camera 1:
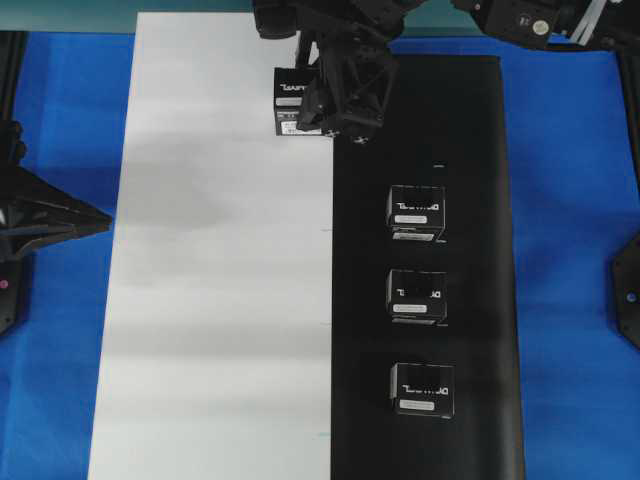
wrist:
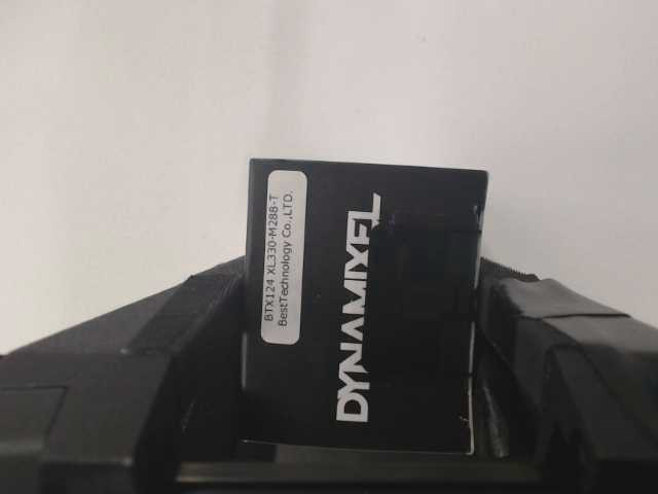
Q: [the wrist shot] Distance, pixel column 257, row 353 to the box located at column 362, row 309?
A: About 2.3 cm.
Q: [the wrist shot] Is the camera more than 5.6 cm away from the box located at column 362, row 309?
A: Yep.
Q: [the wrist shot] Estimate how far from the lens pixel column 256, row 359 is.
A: About 13.5 cm from the camera.
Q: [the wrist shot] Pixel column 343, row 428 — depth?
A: Roughly 13.3 cm.
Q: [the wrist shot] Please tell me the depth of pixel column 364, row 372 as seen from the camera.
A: Around 13.3 cm.
